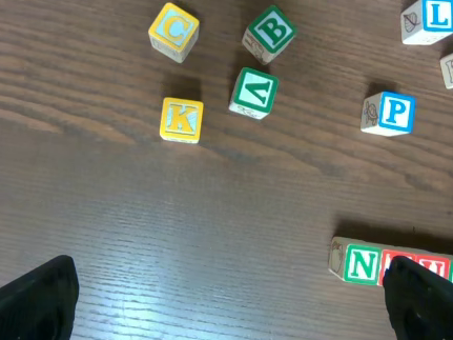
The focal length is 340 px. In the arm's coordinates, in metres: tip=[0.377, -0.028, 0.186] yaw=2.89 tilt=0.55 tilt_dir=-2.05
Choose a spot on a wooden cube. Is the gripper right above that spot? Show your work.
Wooden cube: pixel (271, 32)
Going straight down, the gripper lands at: (195, 212)
Gap right in the picture ≈ 0.055 m
Gap up in the picture ≈ 0.143 m
Picture right, in the arm's axes = (cos(yaw), sin(yaw)) = (cos(2.89), sin(2.89)) = (-0.969, 0.249)
Picture up, in the arm's axes = (-sin(yaw), cos(yaw)) = (-0.249, -0.969)
Move = gap right × picture right + gap up × picture up = 0.055 × (-0.969, 0.249) + 0.143 × (-0.249, -0.969) = (-0.089, -0.125) m
New position = tip + move = (0.377, -0.028) + (-0.089, -0.125) = (0.288, -0.153) m
Length of the move = √((-0.089)² + (-0.125)²) = 0.153 m
Lined up (within 0.02 m)? 0.153 ≥ 0.02, so no
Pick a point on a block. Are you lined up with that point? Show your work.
Block: pixel (173, 32)
Going straight down, the gripper lands at: (195, 212)
Gap right in the picture ≈ -0.021 m
Gap up in the picture ≈ 0.139 m
Picture right, in the arm's axes = (cos(yaw), sin(yaw)) = (cos(2.89), sin(2.89)) = (-0.969, 0.249)
Picture up, in the arm's axes = (-sin(yaw), cos(yaw)) = (-0.249, -0.969)
Move = gap right × picture right + gap up × picture up = -0.021 × (-0.969, 0.249) + 0.139 × (-0.249, -0.969) = (-0.014, -0.140) m
New position = tip + move = (0.377, -0.028) + (-0.014, -0.140) = (0.363, -0.168) m
Length of the move = √((-0.014)² + (-0.140)²) = 0.141 m
Lined up (within 0.02 m)? 0.141 ≥ 0.02, so no
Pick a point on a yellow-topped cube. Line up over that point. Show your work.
Yellow-topped cube: pixel (182, 111)
Going straight down, the gripper lands at: (195, 212)
Gap right in the picture ≈ -0.013 m
Gap up in the picture ≈ 0.078 m
Picture right, in the arm's axes = (cos(yaw), sin(yaw)) = (cos(2.89), sin(2.89)) = (-0.969, 0.249)
Picture up, in the arm's axes = (-sin(yaw), cos(yaw)) = (-0.249, -0.969)
Move = gap right × picture right + gap up × picture up = -0.013 × (-0.969, 0.249) + 0.078 × (-0.249, -0.969) = (-0.007, -0.079) m
New position = tip + move = (0.377, -0.028) + (-0.007, -0.079) = (0.370, -0.107) m
Length of the move = √((-0.007)² + (-0.079)²) = 0.079 m
Lined up already (within 0.02 m)? 0.079 ≥ 0.02, so no
